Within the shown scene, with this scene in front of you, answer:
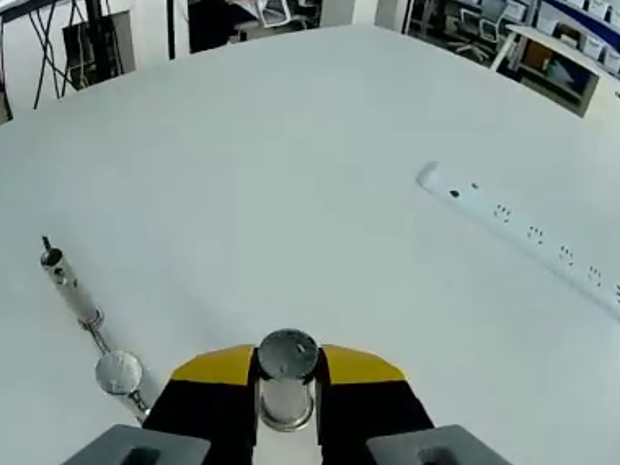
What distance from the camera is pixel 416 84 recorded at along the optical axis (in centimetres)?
52.4

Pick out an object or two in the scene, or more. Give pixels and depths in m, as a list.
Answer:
- power strip (527, 239): 0.287 m

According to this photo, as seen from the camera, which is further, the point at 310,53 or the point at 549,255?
the point at 310,53

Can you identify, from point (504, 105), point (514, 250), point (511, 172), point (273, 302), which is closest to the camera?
point (273, 302)

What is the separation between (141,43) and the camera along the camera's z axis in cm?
160.4

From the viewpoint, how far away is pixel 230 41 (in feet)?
6.647

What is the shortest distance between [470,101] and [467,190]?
0.909 feet

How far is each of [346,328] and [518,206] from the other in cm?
24.3

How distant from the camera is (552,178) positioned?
37.8 centimetres

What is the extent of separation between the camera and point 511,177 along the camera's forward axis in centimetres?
36.1

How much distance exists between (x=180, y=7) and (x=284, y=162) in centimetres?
191.0

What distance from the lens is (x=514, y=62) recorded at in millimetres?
3544

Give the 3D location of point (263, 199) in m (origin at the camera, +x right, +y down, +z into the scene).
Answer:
(-0.038, -0.026, 0.279)

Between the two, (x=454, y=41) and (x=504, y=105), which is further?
(x=454, y=41)

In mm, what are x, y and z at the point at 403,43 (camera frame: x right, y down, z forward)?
(243, -453, 736)

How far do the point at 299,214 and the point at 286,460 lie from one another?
0.593 ft

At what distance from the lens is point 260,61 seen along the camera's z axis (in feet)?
1.676

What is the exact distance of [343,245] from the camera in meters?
0.257
